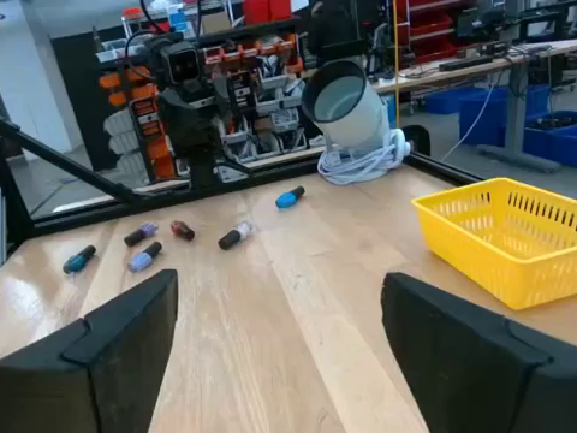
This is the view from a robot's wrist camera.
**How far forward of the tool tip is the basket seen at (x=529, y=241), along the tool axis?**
roughly 26.5 cm

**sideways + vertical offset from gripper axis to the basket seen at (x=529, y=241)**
right: 28.5 cm and down: 10.3 cm

